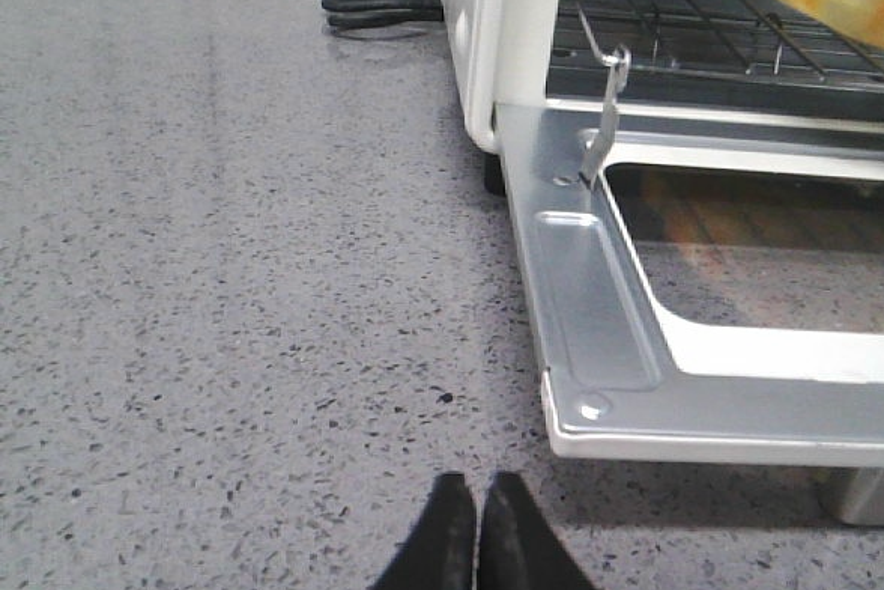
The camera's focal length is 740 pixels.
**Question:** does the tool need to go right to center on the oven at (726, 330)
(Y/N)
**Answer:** Y.

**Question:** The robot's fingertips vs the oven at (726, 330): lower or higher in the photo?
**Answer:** Lower.

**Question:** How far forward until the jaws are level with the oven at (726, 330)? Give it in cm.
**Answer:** 6.9

